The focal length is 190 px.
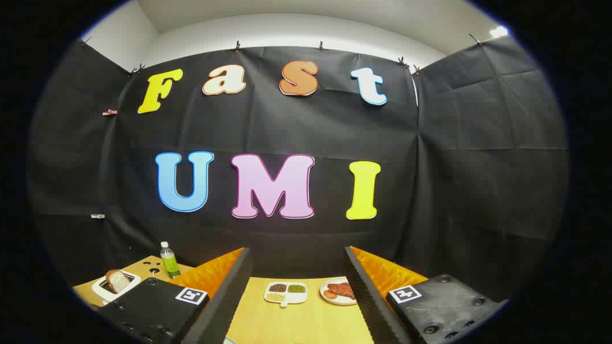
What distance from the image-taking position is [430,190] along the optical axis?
822 millimetres

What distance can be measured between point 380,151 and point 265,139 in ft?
1.820

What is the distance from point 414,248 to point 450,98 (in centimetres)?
94.4

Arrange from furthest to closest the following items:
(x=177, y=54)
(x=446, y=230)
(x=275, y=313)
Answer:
(x=177, y=54) > (x=446, y=230) > (x=275, y=313)

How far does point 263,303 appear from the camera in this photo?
50.2cm

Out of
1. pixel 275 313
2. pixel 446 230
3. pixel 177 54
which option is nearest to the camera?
pixel 275 313

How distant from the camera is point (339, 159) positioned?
0.844 meters

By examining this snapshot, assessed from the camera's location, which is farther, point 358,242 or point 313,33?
point 313,33

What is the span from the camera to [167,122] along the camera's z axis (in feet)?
2.511

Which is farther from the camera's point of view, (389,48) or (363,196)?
(389,48)

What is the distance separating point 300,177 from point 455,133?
817 mm

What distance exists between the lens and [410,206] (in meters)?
0.882

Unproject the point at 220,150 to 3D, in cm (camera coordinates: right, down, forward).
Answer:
(-38.6, -11.2, 78.9)

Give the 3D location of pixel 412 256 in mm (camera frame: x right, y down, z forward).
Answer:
(572, 509, 786)

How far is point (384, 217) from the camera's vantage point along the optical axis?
0.852 m

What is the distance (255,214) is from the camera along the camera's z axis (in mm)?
781

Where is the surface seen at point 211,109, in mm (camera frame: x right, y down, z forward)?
(-467, -361, 799)

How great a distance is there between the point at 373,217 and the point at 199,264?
0.909m

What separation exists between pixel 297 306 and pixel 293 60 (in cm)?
129.8

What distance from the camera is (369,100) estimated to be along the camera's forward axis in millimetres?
891

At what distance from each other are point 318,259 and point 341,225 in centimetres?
21.5

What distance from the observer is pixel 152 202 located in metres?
0.724

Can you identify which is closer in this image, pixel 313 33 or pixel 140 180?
pixel 140 180
